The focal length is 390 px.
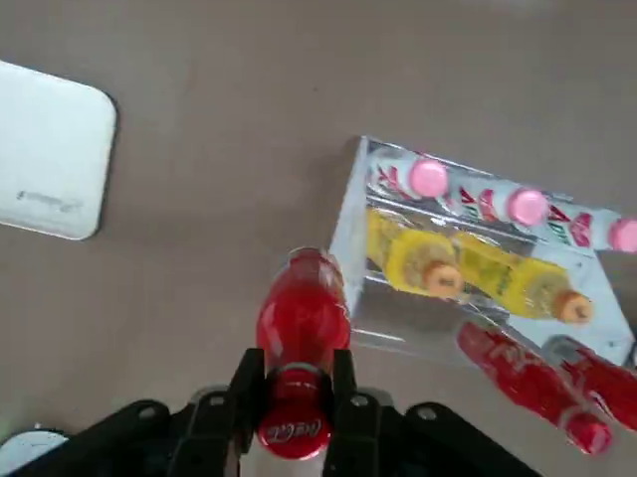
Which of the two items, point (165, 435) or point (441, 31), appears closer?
point (165, 435)

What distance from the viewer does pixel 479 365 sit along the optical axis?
417 mm

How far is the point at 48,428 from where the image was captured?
2.085 ft

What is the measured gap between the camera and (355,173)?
579mm

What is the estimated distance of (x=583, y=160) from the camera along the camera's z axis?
0.628 m

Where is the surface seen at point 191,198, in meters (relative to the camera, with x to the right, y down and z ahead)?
(-0.194, -0.069, 0.581)

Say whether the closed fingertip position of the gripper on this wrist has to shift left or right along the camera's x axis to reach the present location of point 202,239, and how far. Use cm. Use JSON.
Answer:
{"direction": "left", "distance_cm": 17.3}

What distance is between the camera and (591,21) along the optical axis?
0.582 metres

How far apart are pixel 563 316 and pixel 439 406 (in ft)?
0.995

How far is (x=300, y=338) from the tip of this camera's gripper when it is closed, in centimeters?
1.5

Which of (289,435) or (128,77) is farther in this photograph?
(128,77)

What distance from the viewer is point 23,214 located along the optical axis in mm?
558

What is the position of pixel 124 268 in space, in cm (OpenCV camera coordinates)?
(-30.1, 3.8, 59.3)

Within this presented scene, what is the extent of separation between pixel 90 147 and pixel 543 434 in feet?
3.064

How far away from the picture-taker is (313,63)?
1.825 feet

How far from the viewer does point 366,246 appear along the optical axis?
0.430 metres

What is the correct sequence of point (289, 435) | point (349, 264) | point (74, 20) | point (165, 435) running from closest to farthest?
1. point (165, 435)
2. point (289, 435)
3. point (349, 264)
4. point (74, 20)

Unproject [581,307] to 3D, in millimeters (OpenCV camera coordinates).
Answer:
(230, 56, 337)

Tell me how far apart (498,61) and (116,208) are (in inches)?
24.23

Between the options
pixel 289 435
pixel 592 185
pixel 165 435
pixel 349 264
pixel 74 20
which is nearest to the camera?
pixel 165 435

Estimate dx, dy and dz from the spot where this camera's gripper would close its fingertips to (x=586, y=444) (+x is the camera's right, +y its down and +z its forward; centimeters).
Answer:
(21.3, 10.4, 13.9)

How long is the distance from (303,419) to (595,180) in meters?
0.710

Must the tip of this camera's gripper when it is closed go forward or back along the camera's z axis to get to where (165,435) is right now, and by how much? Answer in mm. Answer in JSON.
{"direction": "back", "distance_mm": 54}

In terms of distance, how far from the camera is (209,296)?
61.5 cm

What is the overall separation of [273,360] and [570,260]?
56.9 cm

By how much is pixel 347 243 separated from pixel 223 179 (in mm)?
216

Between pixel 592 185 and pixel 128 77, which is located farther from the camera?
pixel 592 185
